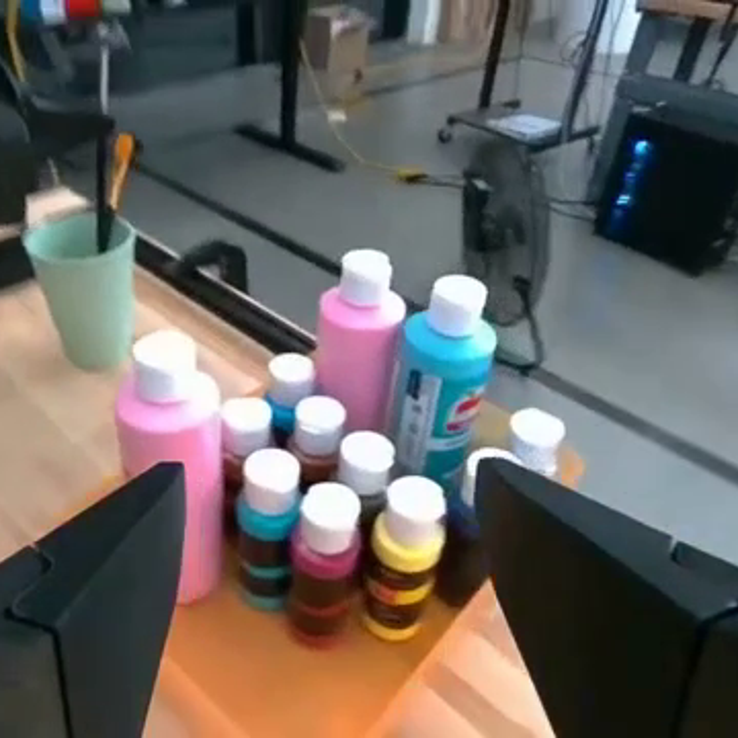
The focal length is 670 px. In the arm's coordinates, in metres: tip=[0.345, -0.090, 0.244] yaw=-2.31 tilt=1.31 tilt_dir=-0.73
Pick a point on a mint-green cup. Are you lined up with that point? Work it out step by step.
Mint-green cup: at (83, 288)
Spot straight below the gripper: below the picture
Error right in the picture: about -0.165 m
Error up in the picture: about 0.357 m
Picture right, in the arm's axes = (cos(yaw), sin(yaw)) = (cos(-2.31), sin(-2.31)) = (-0.674, -0.739)
Picture up, in the arm's axes = (-sin(yaw), cos(yaw)) = (0.739, -0.674)
Move = error right * picture right + error up * picture up = -0.165 * (-0.674, -0.739) + 0.357 * (0.739, -0.674) = (0.375, -0.119) m
Target = tip + move = (0.345, -0.090) + (0.375, -0.119) = (0.720, -0.209) m
Distance to move = sqrt(0.375^2 + (-0.119)^2) = 0.393 m
Lined up (within 0.02 m)? 0.393 >= 0.02, so no
